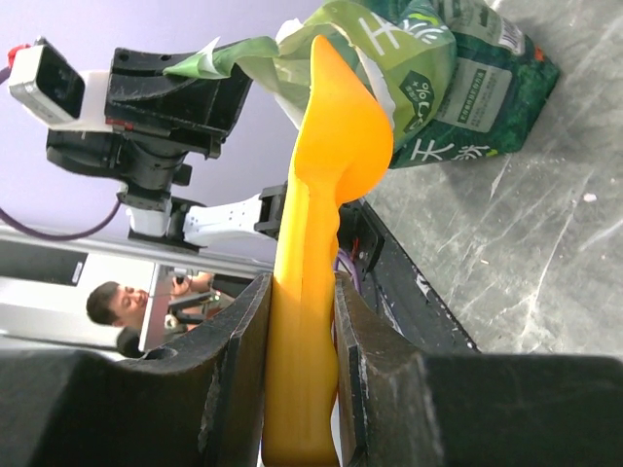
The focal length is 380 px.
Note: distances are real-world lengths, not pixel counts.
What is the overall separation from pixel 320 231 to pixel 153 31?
2.391 feet

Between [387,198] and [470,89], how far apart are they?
25.2cm

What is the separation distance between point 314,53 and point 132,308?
63.95 inches

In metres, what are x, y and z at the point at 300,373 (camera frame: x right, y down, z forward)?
(-0.005, 0.040, 0.109)

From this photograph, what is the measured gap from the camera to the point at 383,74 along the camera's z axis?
0.238 meters

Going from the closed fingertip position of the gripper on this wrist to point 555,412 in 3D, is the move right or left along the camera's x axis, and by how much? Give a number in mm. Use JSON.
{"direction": "right", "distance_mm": 24}

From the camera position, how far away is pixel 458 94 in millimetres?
279

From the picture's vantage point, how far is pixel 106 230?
80.6 centimetres

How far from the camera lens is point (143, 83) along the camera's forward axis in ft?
0.994

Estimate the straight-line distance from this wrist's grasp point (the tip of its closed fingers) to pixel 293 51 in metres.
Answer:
0.163

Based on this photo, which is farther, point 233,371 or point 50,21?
point 50,21

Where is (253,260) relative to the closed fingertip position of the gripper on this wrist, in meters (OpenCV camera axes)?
(-0.150, 0.049, 0.761)

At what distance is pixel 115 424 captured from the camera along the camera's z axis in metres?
0.039

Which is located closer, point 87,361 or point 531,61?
point 87,361

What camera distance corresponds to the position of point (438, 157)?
1.066 feet

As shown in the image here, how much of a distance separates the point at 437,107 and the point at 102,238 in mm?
763

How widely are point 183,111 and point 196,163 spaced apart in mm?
511

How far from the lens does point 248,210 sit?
1.882ft

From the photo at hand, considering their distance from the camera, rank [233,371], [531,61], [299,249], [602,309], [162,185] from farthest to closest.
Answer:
[162,185]
[531,61]
[602,309]
[299,249]
[233,371]

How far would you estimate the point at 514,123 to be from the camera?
27.9cm

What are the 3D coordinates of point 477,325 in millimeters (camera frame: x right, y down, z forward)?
(126, 74, 302)

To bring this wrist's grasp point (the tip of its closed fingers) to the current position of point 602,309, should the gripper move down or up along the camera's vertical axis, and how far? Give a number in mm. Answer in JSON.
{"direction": "down", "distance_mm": 25}

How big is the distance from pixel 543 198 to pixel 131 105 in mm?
318

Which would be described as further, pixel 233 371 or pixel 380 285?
pixel 380 285

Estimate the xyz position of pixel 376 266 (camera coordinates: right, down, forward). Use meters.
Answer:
(0.076, 0.046, 0.509)

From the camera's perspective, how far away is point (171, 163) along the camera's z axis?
1.254ft

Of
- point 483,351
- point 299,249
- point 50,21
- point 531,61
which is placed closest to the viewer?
point 299,249
